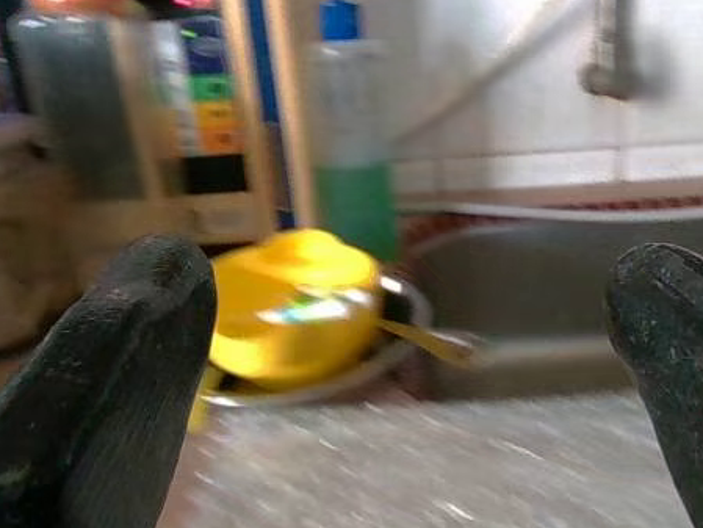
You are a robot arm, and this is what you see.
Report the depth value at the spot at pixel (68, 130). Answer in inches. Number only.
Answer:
16.2
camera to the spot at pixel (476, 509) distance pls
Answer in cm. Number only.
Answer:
22.4
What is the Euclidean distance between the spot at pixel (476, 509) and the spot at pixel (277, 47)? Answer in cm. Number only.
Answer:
31.8
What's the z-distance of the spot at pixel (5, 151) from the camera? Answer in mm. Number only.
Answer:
382
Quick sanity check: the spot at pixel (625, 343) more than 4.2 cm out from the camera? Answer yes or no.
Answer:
Yes
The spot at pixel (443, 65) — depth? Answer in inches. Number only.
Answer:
22.6
